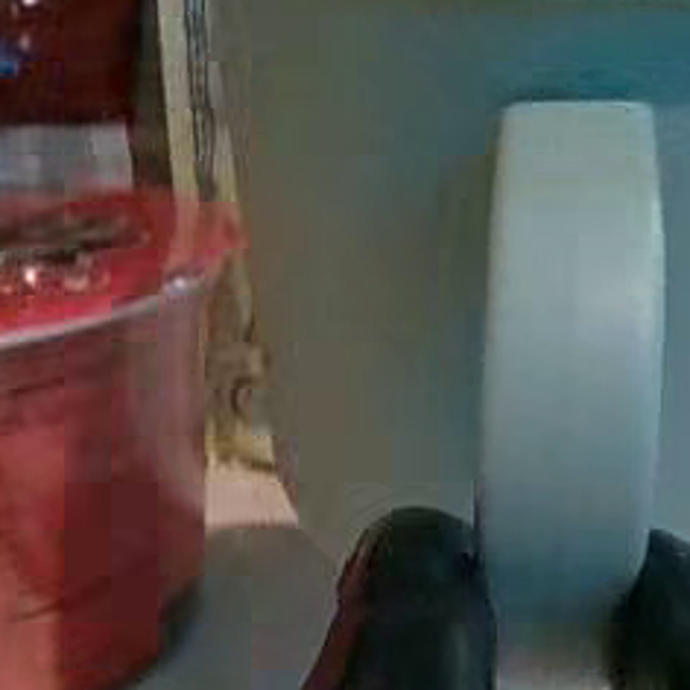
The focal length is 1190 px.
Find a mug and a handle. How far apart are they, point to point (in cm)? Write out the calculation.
Mug: at (586, 71), depth ~ 10.2 cm
Handle: at (577, 241), depth ~ 8.9 cm
Offset in the image plane ~ 1.8 cm
Depth offset = 10.2 - 8.9 = 1.3 cm
Distance = sqrt(offset in the image plane**2 + depth offset**2) = sqrt(1.8**2 + 1.3**2) = 2.2 cm
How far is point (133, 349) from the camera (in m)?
0.21
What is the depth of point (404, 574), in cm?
8.8
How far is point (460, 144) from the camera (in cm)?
10.9
